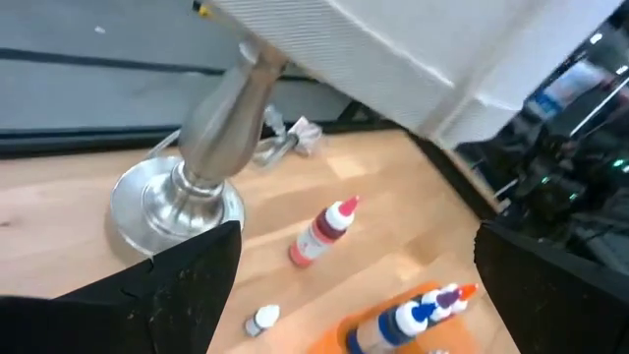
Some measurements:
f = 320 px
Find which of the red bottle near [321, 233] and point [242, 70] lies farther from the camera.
The red bottle near [321, 233]

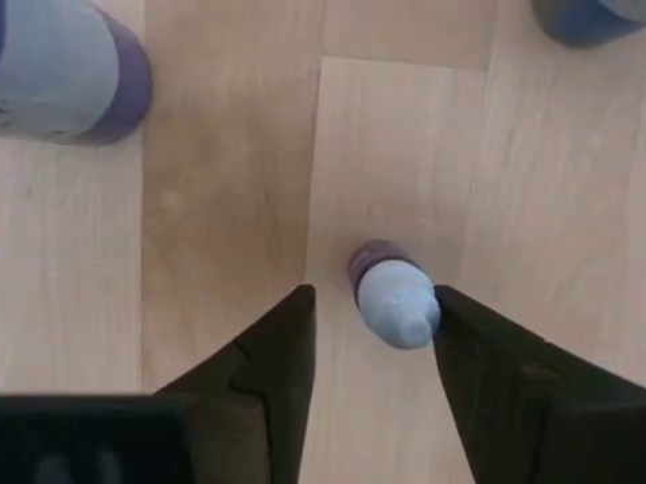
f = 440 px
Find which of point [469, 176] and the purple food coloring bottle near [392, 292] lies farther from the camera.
Point [469, 176]

